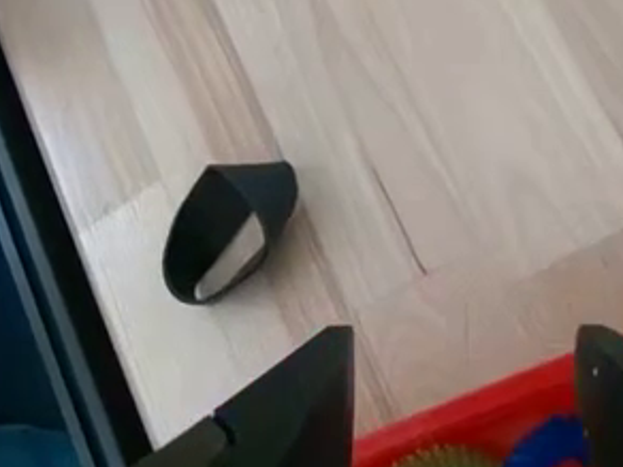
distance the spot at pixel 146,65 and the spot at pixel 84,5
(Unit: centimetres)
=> 3.9 cm.
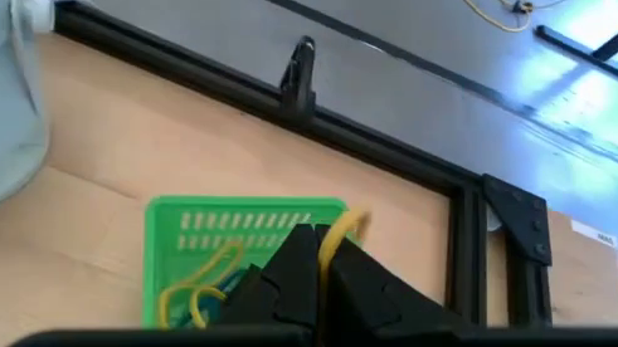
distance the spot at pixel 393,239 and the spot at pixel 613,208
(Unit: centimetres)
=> 186.9 cm.
